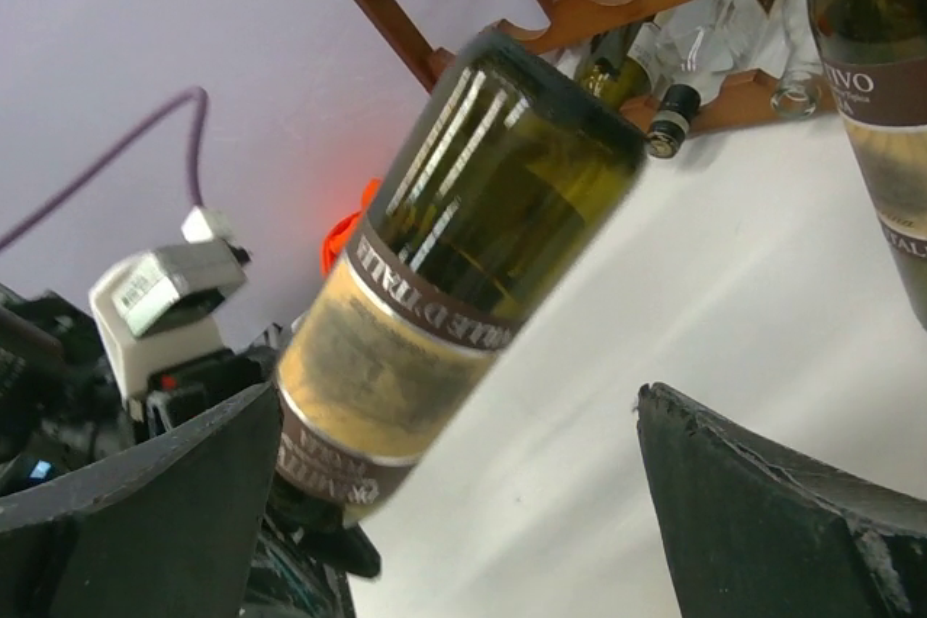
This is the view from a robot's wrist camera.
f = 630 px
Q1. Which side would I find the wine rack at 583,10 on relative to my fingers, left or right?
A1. right

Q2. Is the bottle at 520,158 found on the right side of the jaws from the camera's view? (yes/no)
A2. yes

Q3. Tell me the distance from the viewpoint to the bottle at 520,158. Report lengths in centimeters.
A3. 18.4

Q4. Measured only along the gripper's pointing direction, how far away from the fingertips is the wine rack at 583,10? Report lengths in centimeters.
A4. 42.4

